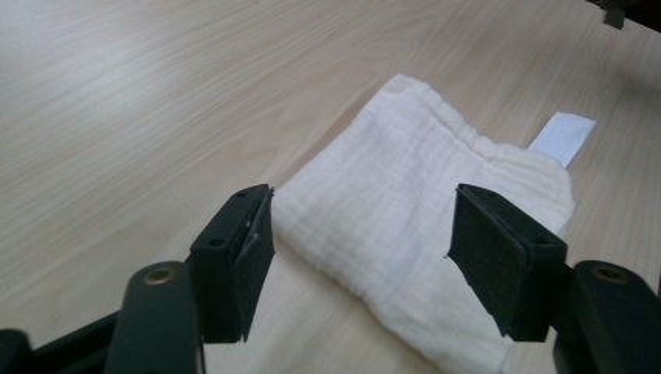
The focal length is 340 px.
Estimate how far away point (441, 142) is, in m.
0.23
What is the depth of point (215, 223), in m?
0.08
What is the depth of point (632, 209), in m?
0.24
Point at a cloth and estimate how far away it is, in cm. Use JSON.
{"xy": [413, 217], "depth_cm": 19.3}
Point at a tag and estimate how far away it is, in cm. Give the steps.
Position in the image: (563, 137)
Opposite edges: (546, 124), (580, 146)
Size in pixels = sqrt((580 - 546)^2 + (146 - 124)^2) = 40 px
True size ≈ 3.0 cm
Distance = focal length * true size / size in pixels = 340 * 3.0 / 40 = 25.5 cm
